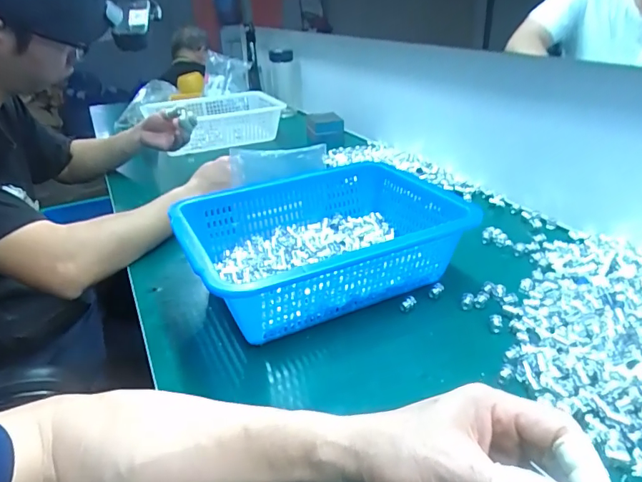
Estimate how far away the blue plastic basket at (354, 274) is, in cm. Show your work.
Edge pixels: (204, 286), (466, 200)
Actual size ≈ 32.3 cm
Size in pixels = √((466 − 204)² + (286 − 200)²) = 276 px
Focal length ≈ 460 px
Distance from the camera = focal length × actual size / size in pixels = 460 × 32.3 / 276 = 53.8 cm
